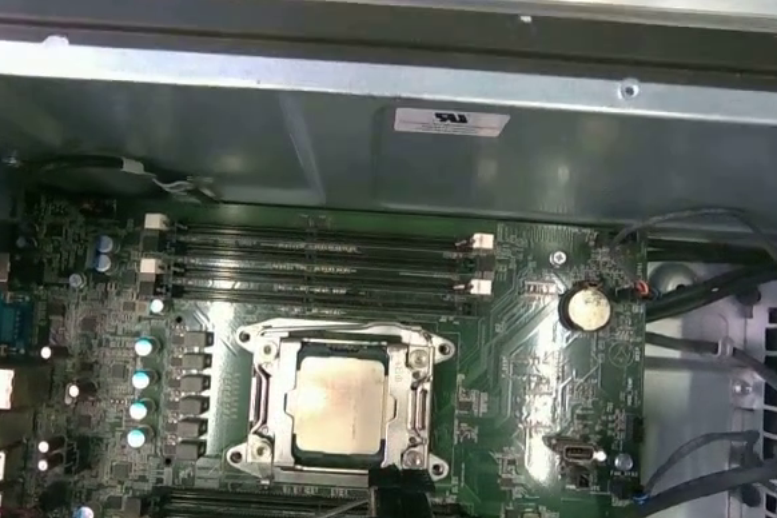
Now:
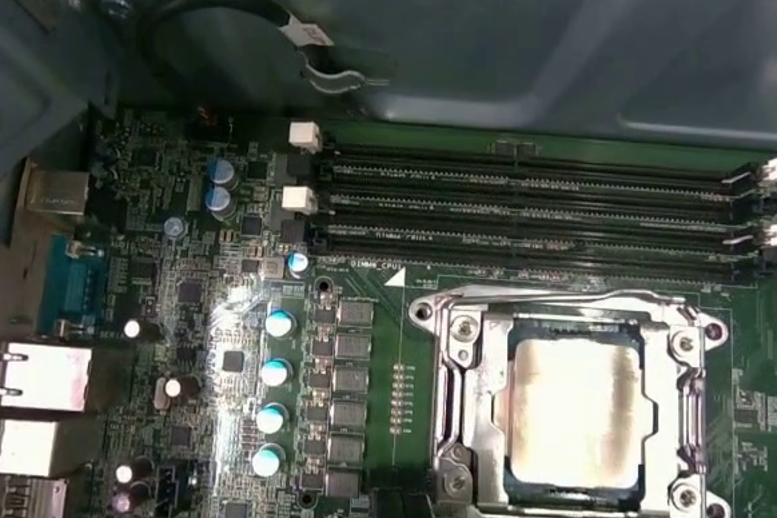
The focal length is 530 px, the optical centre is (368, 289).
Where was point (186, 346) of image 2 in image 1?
[86, 361]
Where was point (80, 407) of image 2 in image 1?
[8, 407]
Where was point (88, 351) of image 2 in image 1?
[12, 371]
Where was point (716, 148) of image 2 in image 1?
[455, 219]
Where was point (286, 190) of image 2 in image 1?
[143, 260]
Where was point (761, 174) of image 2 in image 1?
[470, 243]
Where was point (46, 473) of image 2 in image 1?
out of view
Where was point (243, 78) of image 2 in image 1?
[112, 184]
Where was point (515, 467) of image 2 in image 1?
[300, 441]
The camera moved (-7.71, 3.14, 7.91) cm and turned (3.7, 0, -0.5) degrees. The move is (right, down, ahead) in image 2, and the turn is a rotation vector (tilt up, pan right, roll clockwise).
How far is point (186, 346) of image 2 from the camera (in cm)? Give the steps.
Same point in image 1: (86, 361)
Lens distortion: small
Without the rotation = (86, 361) rotated by (-3.7, 0, 0.5) degrees = (82, 394)
Disparity in x = 82 - 186 = -104 px
Pixels from centre = 82 - 368 = -286 px
Depth = (focal length * move right - pixels from centre * move ahead) / disparity = (530 * (-7.71) - (-286) * 7.91) / (-104) = (-4086.3 - (-2262.26)) / (-104) = -1824.04 / (-104) = 17.5 cm
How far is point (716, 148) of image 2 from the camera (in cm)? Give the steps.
Same point in image 1: (455, 219)
Lens distortion: small
Without the rotation = (455, 219) rotated by (-3.7, 0, 0.5) degrees = (455, 254)
Disparity in x = 455 - 716 = -261 px
Pixels from centre = 455 - 368 = 87 px
Depth = (focal length * move right - pixels from centre * move ahead) / disparity = (530 * (-7.71) - 87 * 7.91) / (-261) = (-4086.3 - 688.17) / (-261) = -4774.47 / (-261) = 18.3 cm
